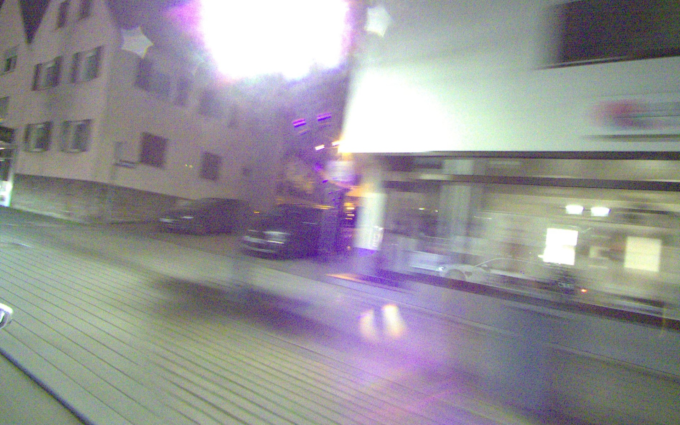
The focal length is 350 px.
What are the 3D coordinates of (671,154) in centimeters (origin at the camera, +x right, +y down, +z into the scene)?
(476, -94, 504)

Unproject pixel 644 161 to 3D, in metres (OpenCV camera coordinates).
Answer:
(4.66, -0.90, 5.38)

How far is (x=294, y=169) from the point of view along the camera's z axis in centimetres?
2805

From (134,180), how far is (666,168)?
16.6m

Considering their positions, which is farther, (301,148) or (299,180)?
(301,148)

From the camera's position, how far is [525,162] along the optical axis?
6317mm

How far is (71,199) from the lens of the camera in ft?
45.8

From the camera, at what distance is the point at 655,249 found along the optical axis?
5.26 metres

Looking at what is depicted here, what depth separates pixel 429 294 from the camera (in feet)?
21.8

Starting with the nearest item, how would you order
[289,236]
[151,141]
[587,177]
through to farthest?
[587,177]
[289,236]
[151,141]

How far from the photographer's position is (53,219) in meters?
14.6

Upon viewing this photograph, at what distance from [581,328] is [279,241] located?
686cm

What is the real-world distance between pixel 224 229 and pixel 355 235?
7.47m

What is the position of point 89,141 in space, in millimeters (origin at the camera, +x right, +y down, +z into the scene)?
(-9916, -3061, 13717)

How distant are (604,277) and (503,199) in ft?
15.8

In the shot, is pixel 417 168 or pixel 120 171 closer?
pixel 417 168

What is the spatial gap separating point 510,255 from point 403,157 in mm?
2874

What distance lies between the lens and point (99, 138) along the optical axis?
1342 cm

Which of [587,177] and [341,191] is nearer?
[587,177]

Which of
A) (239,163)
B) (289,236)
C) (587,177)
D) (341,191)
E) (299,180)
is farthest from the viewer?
(341,191)

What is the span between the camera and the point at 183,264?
26.4 ft

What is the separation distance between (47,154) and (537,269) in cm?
1934

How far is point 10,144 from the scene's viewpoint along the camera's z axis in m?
17.3
